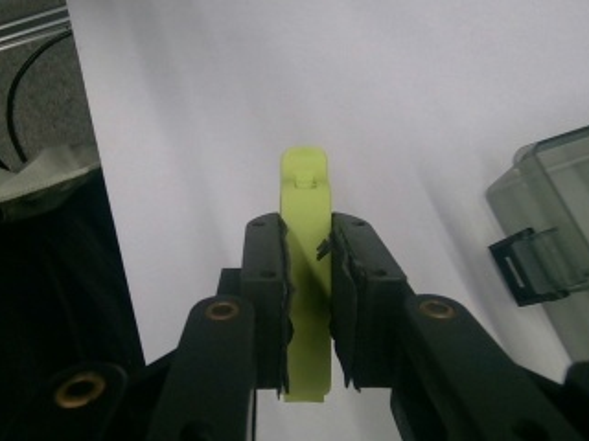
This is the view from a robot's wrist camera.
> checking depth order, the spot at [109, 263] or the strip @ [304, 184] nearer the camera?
The strip @ [304, 184]
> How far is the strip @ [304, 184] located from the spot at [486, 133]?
13.9 cm
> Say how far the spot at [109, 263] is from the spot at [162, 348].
9.4 cm
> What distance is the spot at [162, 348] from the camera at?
16.5 cm
